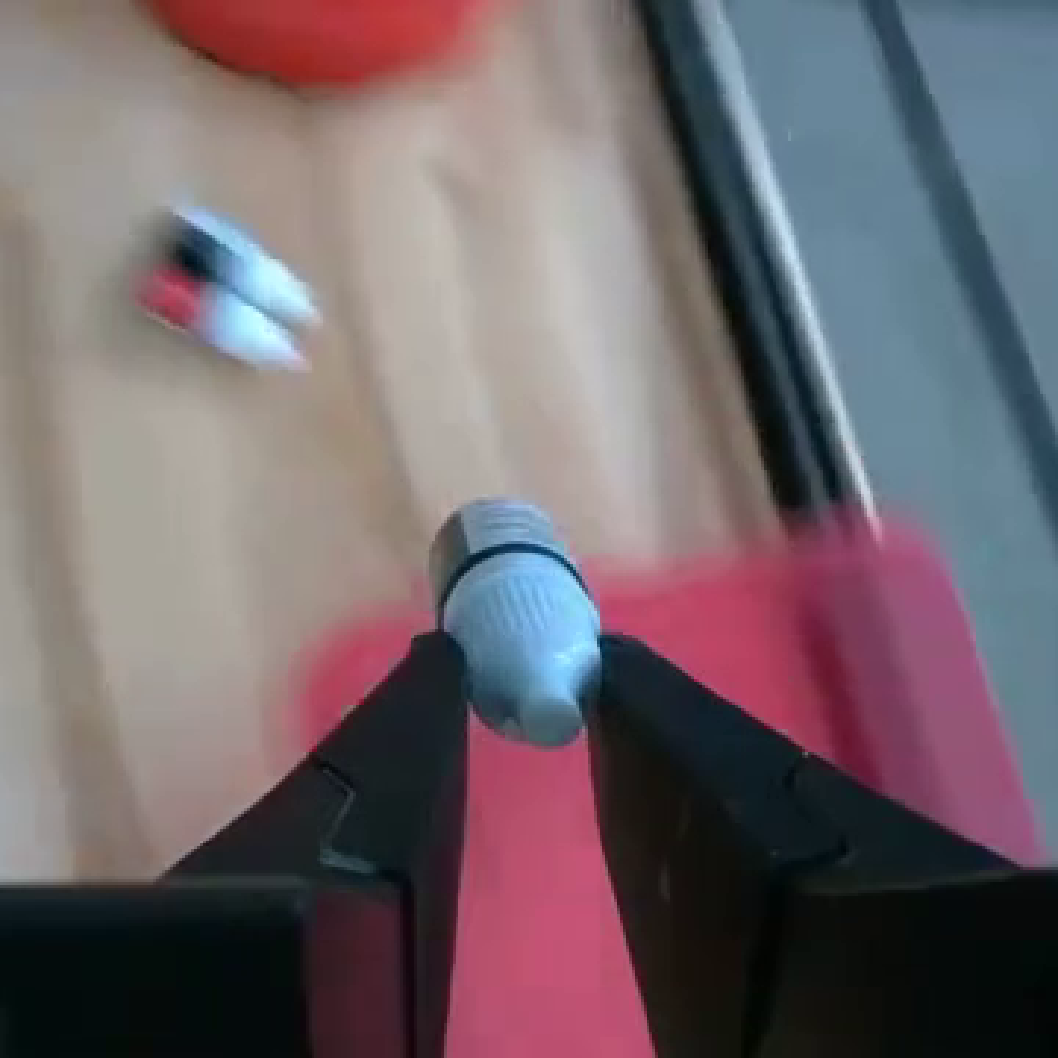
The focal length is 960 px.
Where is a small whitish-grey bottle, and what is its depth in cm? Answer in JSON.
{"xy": [512, 601], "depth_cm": 10.4}
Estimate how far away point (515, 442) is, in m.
0.32
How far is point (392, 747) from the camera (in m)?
0.08
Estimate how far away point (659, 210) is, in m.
0.36
